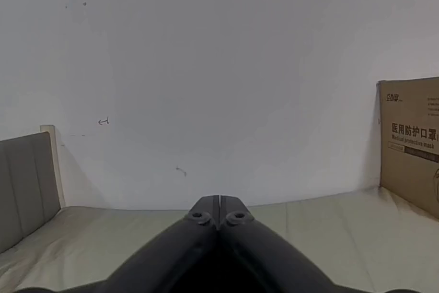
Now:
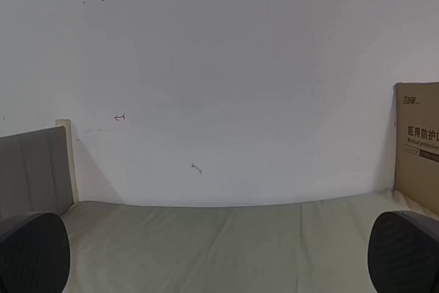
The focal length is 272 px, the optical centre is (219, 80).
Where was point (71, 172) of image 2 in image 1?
[56, 178]
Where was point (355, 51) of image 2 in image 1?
[337, 50]
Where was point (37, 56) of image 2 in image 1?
[20, 62]
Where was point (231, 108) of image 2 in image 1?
[214, 109]
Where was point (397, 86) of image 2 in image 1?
[380, 84]
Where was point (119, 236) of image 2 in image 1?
[105, 240]
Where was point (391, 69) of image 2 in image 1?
[374, 67]
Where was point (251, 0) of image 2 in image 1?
[232, 1]
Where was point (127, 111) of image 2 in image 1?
[110, 116]
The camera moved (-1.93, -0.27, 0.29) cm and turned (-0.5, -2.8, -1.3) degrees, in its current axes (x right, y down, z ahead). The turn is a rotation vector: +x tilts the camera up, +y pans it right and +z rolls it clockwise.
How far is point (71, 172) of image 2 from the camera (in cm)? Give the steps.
Match in image 1: (56, 178)
Lens distortion: too large to triangulate
Depth ≈ 109.3 cm
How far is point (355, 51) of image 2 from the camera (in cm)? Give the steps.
Match in image 1: (337, 50)
Lens distortion: too large to triangulate
Depth ≈ 110.5 cm
